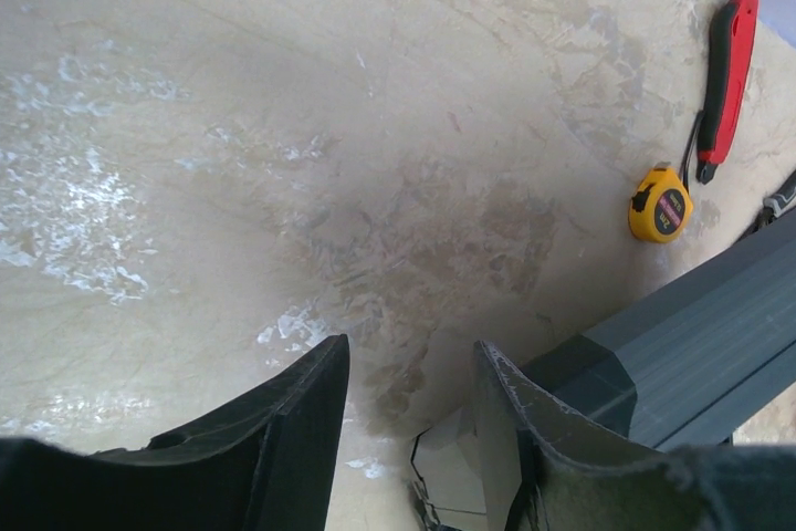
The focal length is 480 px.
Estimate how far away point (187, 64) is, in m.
0.245
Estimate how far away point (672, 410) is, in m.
0.147
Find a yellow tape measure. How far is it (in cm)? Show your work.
Pixel: (660, 204)
Edge pixels: (642, 239), (679, 175)
Span in pixels = √((679 - 642)² + (239 - 175)²) = 74 px
True span ≈ 6.3 cm
Distance = focal length · true span / span in pixels = 480 · 6.3 / 74 = 40.9 cm
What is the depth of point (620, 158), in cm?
39.9
